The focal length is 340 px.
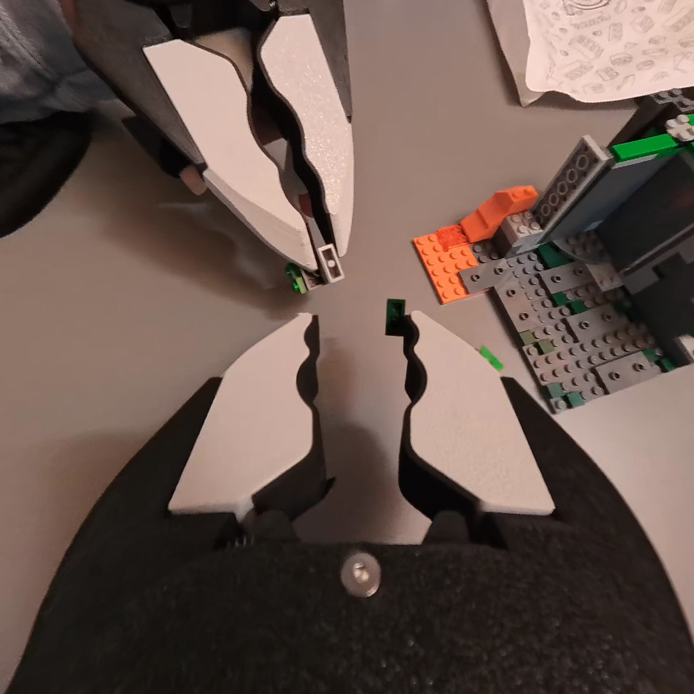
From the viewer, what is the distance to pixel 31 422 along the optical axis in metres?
0.178

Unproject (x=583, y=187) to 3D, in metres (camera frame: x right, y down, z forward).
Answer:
(0.117, -0.079, 0.158)

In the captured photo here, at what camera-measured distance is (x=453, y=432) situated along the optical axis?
7.6 centimetres

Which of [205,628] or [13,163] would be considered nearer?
[205,628]

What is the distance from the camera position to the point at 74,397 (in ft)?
0.600

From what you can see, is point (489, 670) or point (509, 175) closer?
point (489, 670)

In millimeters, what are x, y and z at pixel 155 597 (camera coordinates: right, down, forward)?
(-27, 35, 49)

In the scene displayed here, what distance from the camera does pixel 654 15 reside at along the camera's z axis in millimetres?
267

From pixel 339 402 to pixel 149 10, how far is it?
17.2cm

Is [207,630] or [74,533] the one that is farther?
[74,533]

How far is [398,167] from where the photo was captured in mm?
235

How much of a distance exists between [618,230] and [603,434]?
0.399ft

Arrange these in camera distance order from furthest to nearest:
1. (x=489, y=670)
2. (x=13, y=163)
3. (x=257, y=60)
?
(x=13, y=163), (x=257, y=60), (x=489, y=670)

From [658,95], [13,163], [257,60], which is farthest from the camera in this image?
[13,163]

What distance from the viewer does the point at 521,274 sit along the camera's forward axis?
206 mm

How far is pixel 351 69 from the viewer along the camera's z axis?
26.7cm

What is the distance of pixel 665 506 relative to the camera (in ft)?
0.547

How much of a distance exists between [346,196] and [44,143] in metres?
0.212

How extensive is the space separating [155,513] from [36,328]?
19.4cm

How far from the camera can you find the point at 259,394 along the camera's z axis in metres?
0.089

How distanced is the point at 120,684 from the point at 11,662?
0.581 ft

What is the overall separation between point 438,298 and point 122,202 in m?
0.212

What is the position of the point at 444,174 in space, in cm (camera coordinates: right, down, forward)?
(7.0, -12.5, 23.4)
